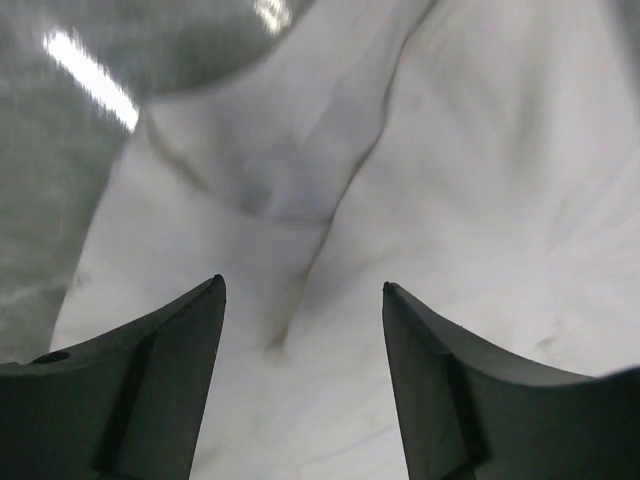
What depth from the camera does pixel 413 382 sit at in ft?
0.33

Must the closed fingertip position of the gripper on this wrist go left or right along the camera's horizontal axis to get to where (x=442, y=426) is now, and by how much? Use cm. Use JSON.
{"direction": "right", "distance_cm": 3.1}

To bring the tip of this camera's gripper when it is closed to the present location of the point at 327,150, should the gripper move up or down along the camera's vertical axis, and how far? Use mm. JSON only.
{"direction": "up", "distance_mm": 63}

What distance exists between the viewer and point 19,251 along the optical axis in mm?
184

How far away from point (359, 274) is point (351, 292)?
0.044ft

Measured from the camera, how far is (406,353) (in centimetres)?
11.0

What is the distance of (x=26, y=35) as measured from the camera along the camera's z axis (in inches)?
5.79

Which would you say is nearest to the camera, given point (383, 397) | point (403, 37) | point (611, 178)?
point (403, 37)

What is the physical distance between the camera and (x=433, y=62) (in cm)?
18.6

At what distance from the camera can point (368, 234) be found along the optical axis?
0.22 m

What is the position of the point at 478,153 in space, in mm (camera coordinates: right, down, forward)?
(88, -49, 215)

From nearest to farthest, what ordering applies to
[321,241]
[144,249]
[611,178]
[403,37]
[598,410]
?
[598,410], [403,37], [144,249], [321,241], [611,178]

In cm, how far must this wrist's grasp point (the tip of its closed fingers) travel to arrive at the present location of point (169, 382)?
6.4

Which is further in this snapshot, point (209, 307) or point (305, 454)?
point (305, 454)

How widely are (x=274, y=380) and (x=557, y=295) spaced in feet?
0.70

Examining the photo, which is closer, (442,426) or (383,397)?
(442,426)

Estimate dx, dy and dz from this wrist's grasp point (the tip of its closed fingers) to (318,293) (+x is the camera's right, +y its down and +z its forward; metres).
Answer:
(0.006, 0.013, 0.086)

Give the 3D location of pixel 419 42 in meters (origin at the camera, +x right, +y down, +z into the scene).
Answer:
(0.047, -0.093, 0.180)

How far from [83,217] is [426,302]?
20.4 centimetres

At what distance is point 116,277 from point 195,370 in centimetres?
11.2

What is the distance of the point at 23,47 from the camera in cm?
14.9

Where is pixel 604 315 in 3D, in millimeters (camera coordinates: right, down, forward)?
(229, 58, 309)

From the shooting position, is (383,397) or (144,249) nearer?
(144,249)

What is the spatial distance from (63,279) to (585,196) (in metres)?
0.31

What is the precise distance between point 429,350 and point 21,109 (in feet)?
0.59

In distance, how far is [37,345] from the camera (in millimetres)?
210

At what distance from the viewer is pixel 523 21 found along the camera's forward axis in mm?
186
